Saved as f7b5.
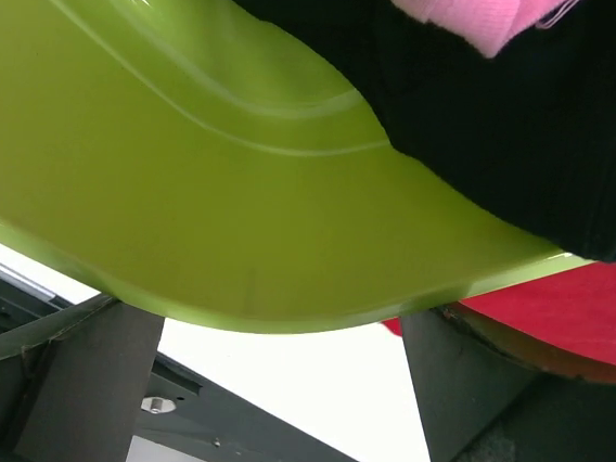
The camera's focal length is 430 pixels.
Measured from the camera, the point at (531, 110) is 92 mm away.
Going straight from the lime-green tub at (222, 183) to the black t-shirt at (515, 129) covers 81 mm.
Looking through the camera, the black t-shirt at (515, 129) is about 95 mm away.
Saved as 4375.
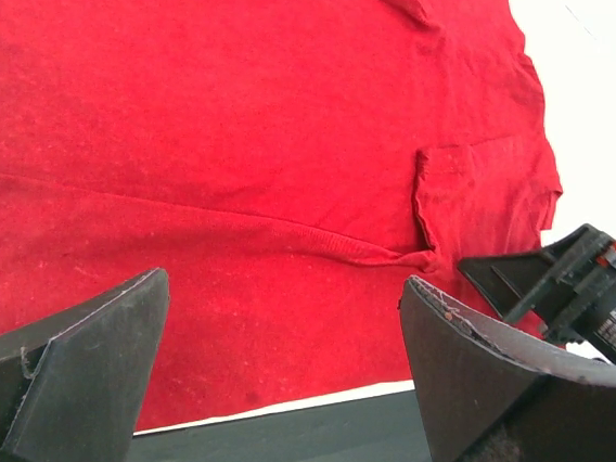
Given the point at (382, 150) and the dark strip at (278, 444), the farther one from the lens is the point at (382, 150).
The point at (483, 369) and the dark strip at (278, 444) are 264 mm apart.
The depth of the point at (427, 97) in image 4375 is 410 mm.
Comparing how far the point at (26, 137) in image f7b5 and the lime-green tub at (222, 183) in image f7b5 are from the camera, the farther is the lime-green tub at (222, 183) in image f7b5.
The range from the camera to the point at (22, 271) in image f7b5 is 232 mm.
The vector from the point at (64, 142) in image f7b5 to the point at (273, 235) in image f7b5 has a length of 59 mm.
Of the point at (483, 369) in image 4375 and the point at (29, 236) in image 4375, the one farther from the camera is the point at (29, 236) in image 4375.
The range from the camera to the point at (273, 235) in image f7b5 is 125 mm.
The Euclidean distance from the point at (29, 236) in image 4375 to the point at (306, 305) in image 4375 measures 187 mm.
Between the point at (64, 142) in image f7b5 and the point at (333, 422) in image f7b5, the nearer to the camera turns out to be the point at (64, 142) in image f7b5.
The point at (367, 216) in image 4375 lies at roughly 361 mm from the camera.
